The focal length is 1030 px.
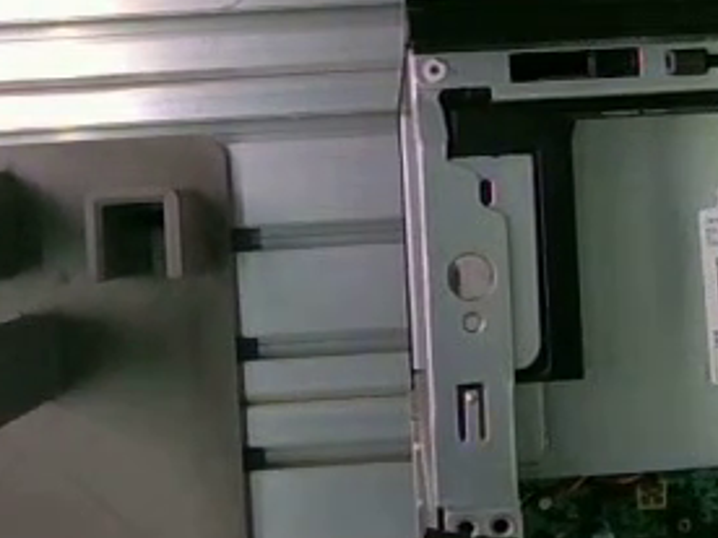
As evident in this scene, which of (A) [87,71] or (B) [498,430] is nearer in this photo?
(B) [498,430]

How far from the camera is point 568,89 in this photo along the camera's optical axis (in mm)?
206

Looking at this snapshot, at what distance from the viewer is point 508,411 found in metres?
0.205

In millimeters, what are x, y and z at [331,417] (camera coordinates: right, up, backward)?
(-9, -53, -381)

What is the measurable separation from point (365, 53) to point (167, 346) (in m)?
0.128

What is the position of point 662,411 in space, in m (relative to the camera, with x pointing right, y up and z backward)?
(0.064, -0.030, -0.219)

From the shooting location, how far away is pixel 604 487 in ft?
1.172

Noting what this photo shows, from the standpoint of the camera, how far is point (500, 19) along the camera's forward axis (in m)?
0.204

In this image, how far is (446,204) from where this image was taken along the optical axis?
20.3 centimetres

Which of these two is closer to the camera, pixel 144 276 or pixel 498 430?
pixel 498 430

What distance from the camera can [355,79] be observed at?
374mm

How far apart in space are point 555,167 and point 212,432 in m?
0.211

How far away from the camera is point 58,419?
0.379 metres

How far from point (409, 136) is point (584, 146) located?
0.037 metres

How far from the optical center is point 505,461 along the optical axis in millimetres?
206

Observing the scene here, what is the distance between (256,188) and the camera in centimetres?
37.7

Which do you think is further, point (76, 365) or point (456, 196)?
point (76, 365)

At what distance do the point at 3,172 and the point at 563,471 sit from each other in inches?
9.50

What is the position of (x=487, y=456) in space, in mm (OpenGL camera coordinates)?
(26, -37, -206)

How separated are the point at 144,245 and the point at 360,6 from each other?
116 mm

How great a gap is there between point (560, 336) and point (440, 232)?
3.2 centimetres
